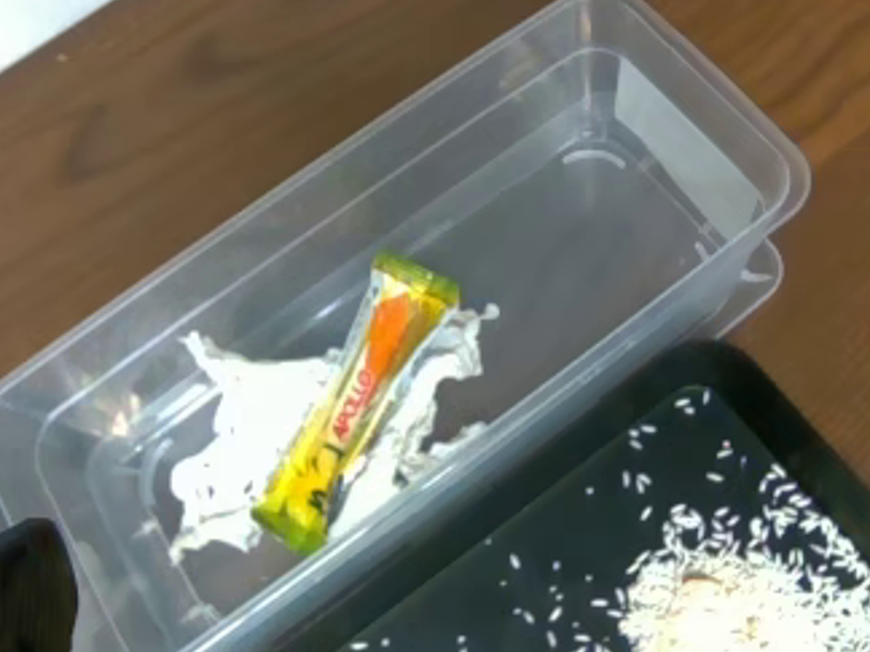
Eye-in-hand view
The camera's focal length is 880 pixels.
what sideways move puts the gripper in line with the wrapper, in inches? Close to 2.5 inches left.
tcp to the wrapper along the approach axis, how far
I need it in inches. 10.2 inches from the fingertips.
